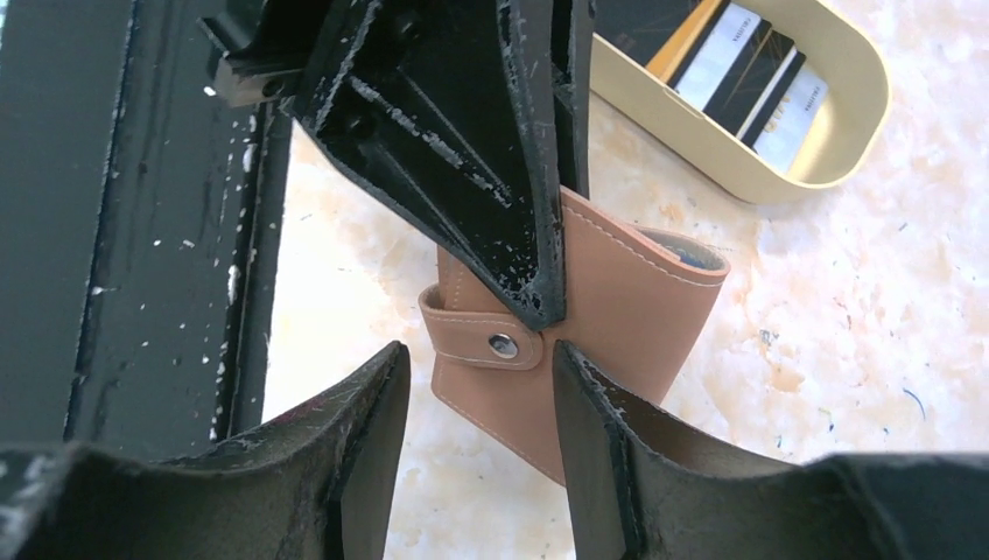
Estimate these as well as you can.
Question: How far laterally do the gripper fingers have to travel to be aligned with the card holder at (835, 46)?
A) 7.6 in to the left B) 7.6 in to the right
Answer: B

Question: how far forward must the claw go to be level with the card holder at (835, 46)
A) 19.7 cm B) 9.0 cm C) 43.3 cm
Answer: A

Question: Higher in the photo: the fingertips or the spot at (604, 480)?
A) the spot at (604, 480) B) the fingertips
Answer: B

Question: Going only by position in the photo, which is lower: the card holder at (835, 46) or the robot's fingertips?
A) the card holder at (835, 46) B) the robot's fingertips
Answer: B

